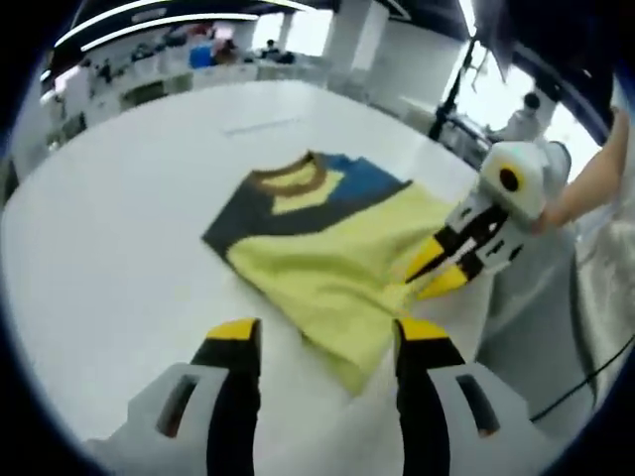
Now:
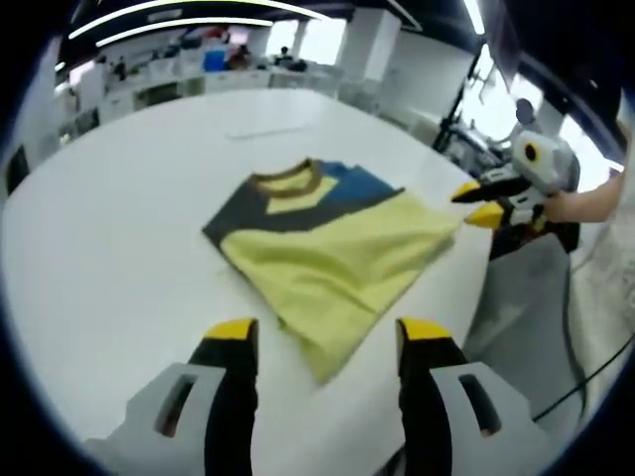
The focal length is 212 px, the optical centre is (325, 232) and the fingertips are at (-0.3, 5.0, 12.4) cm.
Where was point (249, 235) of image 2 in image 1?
[256, 241]
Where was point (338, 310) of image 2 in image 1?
[356, 314]
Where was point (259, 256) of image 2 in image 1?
[268, 263]
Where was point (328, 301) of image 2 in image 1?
[345, 306]
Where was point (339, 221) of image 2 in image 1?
[350, 219]
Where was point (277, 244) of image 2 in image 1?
[286, 248]
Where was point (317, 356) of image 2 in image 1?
[349, 370]
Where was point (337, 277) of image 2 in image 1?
[352, 279]
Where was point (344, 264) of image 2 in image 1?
[359, 264]
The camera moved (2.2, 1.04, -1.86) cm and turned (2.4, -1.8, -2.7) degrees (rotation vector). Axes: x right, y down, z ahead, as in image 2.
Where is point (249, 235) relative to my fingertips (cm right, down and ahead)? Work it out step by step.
Same point in image 1: (256, 241)
Lens distortion: too large to triangulate
Estimated depth ≈ 20.2 cm
Right of the camera ≈ -7.6 cm
Down from the camera ≈ 0.3 cm
From the fingertips = (right, down, depth) - fingertips = (-7.6, 0.3, 20.2) - (-0.3, 5.0, 12.4) = (-7.3, -4.7, 7.8) cm
Between the fingers? no
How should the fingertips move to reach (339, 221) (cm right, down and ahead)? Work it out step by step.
Same point in image 1: (350, 219)
Lens distortion: small
With the camera's turn undone = (350, 219) rotated by (-2.4, 1.8, 2.7) degrees = (357, 229)
Disparity in x = 357 - 339 = 18 px
Pixels from centre = 357 - 325 = 32 px
Depth = (focal length · move right - pixels from centre · move ahead) / disparity = (212 · 2.2 - 32 · (-1.86)) / 18 = (466.4 - (-59.52)) / 18 = 525.92 / 18 = 29.2 cm
Right of the camera = (x - centre x) · depth / focal length = (339 - 325) · 29.2 / 212 = 1.9 cm
Down from the camera = (y - centre y) · depth / focal length = (221 - 232) · 29.2 / 212 = -1.5 cm
From the fingertips = (right, down, depth) - fingertips = (1.9, -1.5, 29.2) - (-0.3, 5.0, 12.4) = (2.2, -6.5, 16.8) cm
Between the fingers? no
